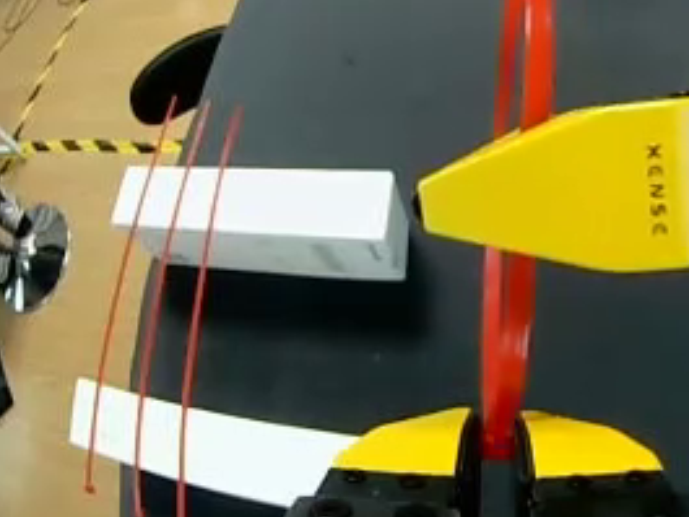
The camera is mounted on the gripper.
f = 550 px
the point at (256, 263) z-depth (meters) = 0.559
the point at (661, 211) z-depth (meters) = 0.072
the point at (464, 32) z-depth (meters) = 0.633
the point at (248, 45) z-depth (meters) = 0.708
